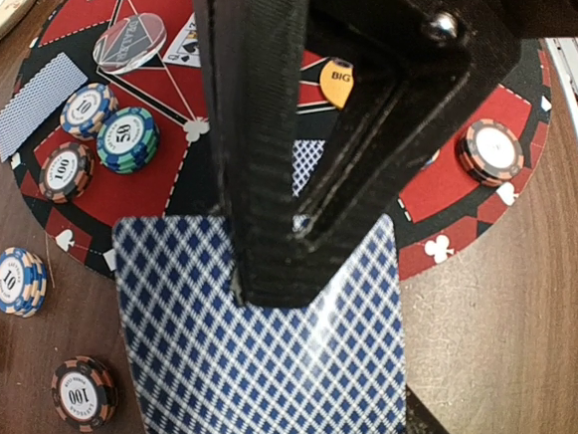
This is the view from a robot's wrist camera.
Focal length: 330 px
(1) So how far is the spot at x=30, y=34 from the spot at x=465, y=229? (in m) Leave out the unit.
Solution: 0.438
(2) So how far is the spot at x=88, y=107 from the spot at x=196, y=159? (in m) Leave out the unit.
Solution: 0.090
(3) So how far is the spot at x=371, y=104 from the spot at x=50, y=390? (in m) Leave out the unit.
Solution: 0.219
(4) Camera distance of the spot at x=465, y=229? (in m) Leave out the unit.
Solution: 0.162
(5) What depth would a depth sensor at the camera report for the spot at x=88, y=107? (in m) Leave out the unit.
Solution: 0.186
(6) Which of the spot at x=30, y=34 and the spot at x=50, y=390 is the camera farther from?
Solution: spot at x=30, y=34
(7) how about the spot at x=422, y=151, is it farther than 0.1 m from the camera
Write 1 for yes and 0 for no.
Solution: 0
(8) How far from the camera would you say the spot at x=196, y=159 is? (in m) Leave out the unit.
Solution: 0.183
